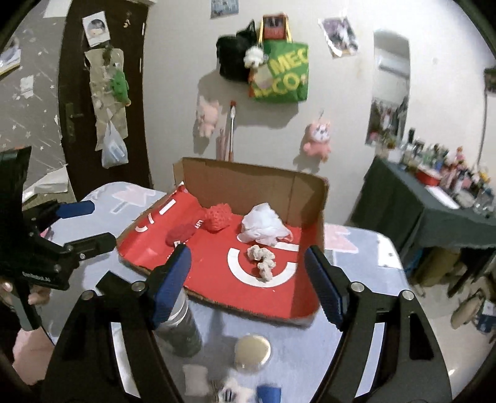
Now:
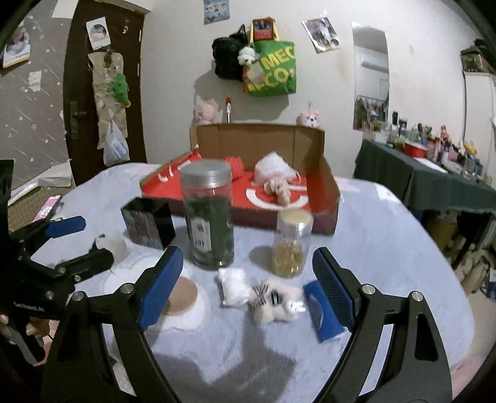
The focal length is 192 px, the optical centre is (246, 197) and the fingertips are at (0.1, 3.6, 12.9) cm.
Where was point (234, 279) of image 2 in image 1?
[195, 376]
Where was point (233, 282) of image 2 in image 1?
[194, 379]
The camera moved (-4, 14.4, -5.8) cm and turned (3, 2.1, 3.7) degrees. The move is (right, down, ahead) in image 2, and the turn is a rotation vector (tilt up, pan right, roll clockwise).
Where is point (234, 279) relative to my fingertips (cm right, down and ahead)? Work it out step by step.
Match in image 1: (195, 376)
Lens distortion: too large to triangulate
Depth ≈ 19.3 cm
Right of the camera ≈ -1.2 cm
Down from the camera ≈ 8.7 cm
Offset = (right, down, depth) − fingertips = (-1.2, 8.7, 19.3) − (0.1, 3.6, 12.9) = (-1.3, 5.1, 6.4) cm
Between the fingers? no
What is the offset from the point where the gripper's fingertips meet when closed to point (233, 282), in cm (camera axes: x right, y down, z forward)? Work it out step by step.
Match in image 1: (194, 379)
Lens distortion: too large to triangulate
Depth ≈ 18.9 cm
Right of the camera ≈ -1.4 cm
Down from the camera ≈ 8.9 cm
Offset = (right, down, depth) − fingertips = (-1.4, 8.9, 18.9) − (0.1, 3.6, 12.9) = (-1.5, 5.3, 6.0) cm
Between the fingers? no
